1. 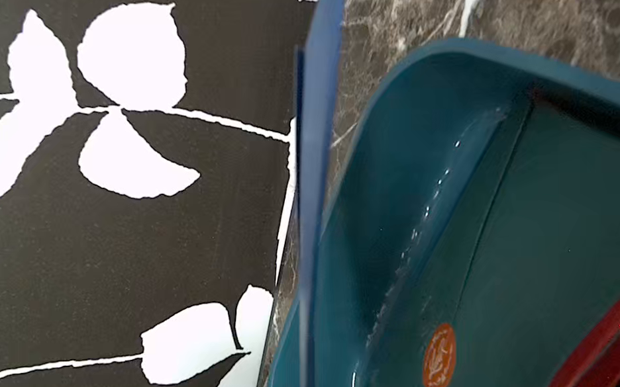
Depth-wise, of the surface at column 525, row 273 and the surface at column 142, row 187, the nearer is the surface at column 525, row 273.
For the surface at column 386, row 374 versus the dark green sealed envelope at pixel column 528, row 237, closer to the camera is the dark green sealed envelope at pixel column 528, row 237.
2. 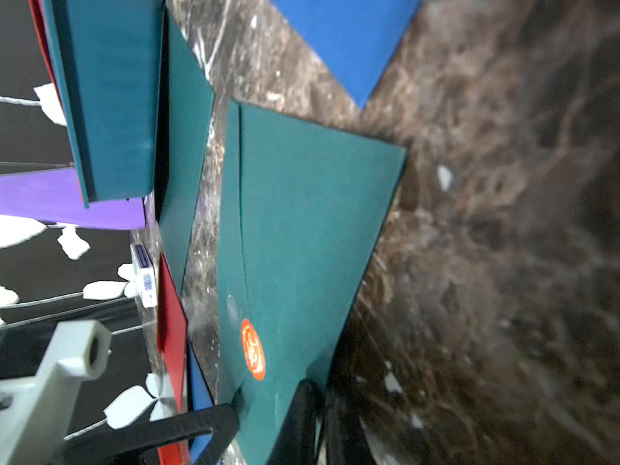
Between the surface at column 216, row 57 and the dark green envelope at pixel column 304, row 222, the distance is 105mm.
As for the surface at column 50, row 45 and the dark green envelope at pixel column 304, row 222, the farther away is the surface at column 50, row 45.
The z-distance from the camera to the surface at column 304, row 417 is 70mm.
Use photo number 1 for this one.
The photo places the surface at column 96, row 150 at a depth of 331mm.
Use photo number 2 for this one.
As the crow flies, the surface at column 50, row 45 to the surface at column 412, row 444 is 271mm.
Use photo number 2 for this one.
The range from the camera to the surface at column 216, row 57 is 141mm.
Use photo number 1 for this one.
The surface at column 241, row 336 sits 444mm from the camera.
